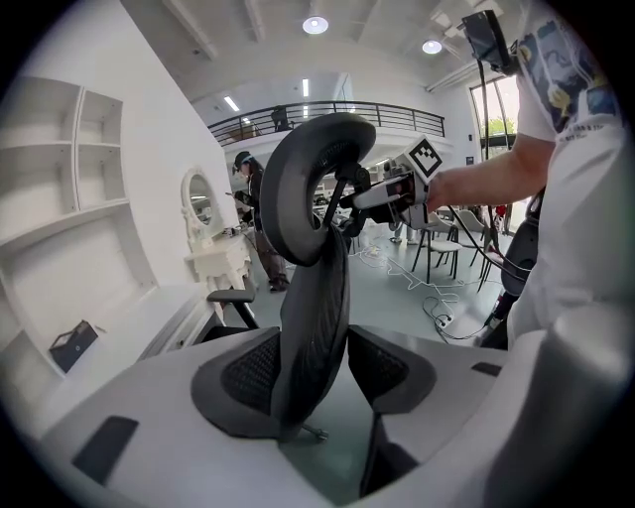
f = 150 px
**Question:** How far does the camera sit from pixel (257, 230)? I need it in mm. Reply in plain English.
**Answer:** The z-distance from the camera to pixel (257, 230) is 1448 mm.

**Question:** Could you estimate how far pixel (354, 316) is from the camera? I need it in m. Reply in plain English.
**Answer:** In camera coordinates, pixel (354, 316) has a depth of 1.288 m.

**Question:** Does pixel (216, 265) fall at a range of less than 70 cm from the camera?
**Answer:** no

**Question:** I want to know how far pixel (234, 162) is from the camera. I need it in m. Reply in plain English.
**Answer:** The estimated depth of pixel (234, 162) from the camera is 1.323 m.

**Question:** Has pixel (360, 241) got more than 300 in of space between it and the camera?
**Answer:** no

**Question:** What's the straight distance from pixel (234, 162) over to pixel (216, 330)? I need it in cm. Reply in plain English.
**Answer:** The 3D distance between pixel (234, 162) and pixel (216, 330) comes to 156.3 cm.

